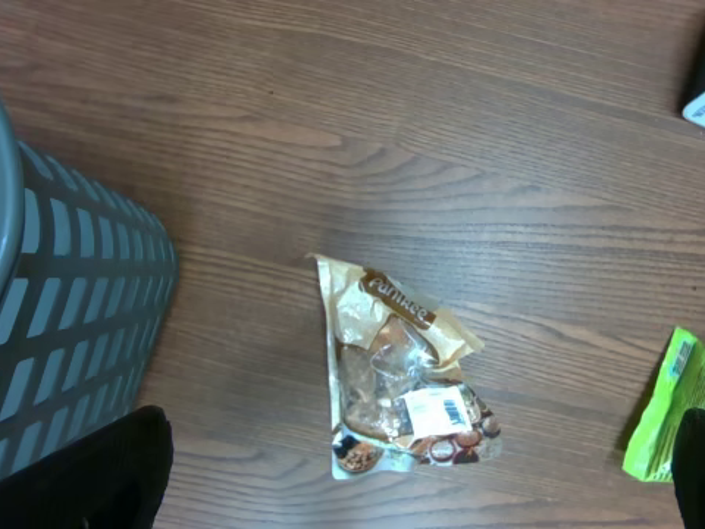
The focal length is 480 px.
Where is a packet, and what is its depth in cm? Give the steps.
Position in the image: (411, 419)
Edges: (401, 285), (417, 464)
Apparent span = √((417 − 401)² + (464 − 285)²) = 180 px
Real span ≈ 15.4 cm
Depth = focal length × real span / apparent span = 480 × 15.4 / 180 = 41.1 cm
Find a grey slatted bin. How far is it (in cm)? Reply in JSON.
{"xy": [59, 254], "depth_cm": 21.0}
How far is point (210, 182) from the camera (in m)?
0.415
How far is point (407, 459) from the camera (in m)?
0.415
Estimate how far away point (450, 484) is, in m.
0.432
